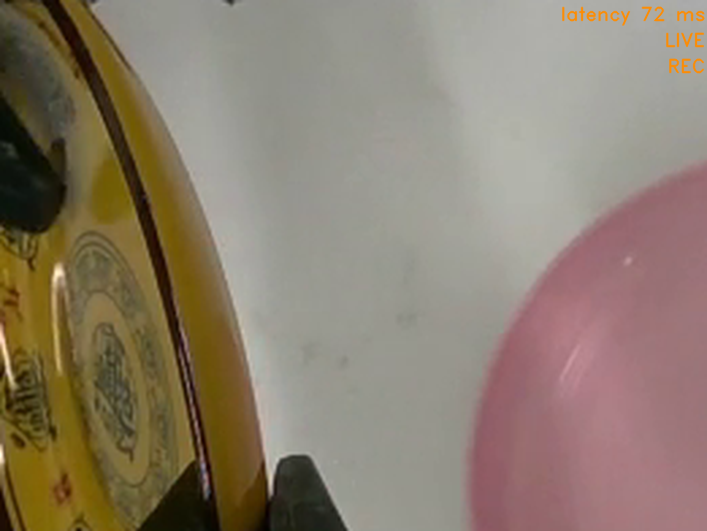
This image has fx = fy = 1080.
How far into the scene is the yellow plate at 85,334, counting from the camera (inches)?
7.6 in

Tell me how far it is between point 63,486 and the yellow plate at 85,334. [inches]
1.5 in

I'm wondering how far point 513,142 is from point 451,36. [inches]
2.5 in

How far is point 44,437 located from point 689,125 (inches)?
10.5 in

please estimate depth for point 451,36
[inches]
18.4 in

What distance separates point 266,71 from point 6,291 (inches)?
12.9 in

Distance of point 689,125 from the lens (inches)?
15.4 in

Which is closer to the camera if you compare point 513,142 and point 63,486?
point 63,486

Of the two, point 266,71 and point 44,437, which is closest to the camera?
point 44,437

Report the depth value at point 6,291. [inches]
8.6 in

